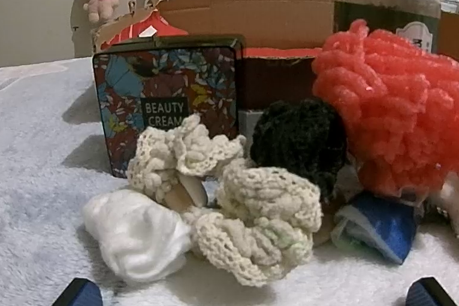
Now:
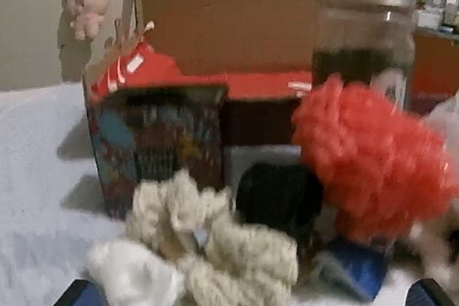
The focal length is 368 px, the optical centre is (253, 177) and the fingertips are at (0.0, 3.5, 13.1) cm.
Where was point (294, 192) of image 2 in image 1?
[316, 133]
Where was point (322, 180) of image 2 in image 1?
[347, 124]
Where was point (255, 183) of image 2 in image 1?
[273, 124]
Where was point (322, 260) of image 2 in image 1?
[346, 216]
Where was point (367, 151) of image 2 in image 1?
[397, 91]
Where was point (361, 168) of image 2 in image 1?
[391, 107]
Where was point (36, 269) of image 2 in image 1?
[30, 225]
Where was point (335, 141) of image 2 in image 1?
[361, 81]
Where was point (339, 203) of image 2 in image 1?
[365, 149]
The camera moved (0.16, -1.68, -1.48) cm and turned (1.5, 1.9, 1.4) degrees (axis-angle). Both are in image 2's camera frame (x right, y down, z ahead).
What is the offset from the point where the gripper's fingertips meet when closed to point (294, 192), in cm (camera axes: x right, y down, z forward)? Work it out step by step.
In image 1: (316, 133)
Lens distortion: small
Corrected for the turn = (316, 133) rotated by (-1.5, -1.9, -1.4) degrees = (302, 142)
Disparity in y = 142 - 192 = -50 px
Pixels from centre = 142 - 177 = -35 px
Depth = (focal length · move down - pixels from centre · move ahead) / disparity = (368 · (-1.68) - (-35) · (-1.48)) / (-50) = (-618.24 - 51.8) / (-50) = -670.04 / (-50) = 13.4 cm
Right of the camera = (x - centre x) · depth / focal length = (294 - 253) · 13.4 / 368 = 1.5 cm
Down from the camera = (y - centre y) · depth / focal length = (192 - 177) · 13.4 / 368 = 0.5 cm
From the fingertips = (right, down, depth) - fingertips = (1.5, 0.5, 13.4) - (0.0, 3.5, 13.1) = (1.5, -3.0, 0.3) cm
Would the fingertips close on that exact spot? no
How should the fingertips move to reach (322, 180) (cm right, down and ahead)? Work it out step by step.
In image 1: (347, 124)
Lens distortion: small
Corrected for the turn = (347, 124) rotated by (-1.5, -1.9, -1.4) degrees = (333, 132)
Disparity in y = 132 - 180 = -48 px
Pixels from centre = 132 - 177 = -45 px
Depth = (focal length · move down - pixels from centre · move ahead) / disparity = (368 · (-1.68) - (-45) · (-1.48)) / (-48) = (-618.24 - 66.6) / (-48) = -684.84 / (-48) = 14.3 cm
Right of the camera = (x - centre x) · depth / focal length = (322 - 253) · 14.3 / 368 = 2.7 cm
Down from the camera = (y - centre y) · depth / focal length = (180 - 177) · 14.3 / 368 = 0.1 cm
From the fingertips = (right, down, depth) - fingertips = (2.7, 0.1, 14.3) - (0.0, 3.5, 13.1) = (2.7, -3.4, 1.2) cm
Would the fingertips close on that exact spot? no
